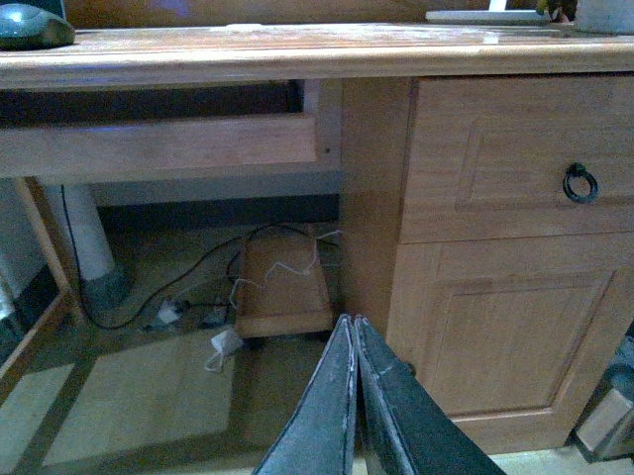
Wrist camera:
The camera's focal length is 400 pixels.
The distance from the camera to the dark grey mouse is 369mm.
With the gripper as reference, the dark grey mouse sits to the left.
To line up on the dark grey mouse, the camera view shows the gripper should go up.
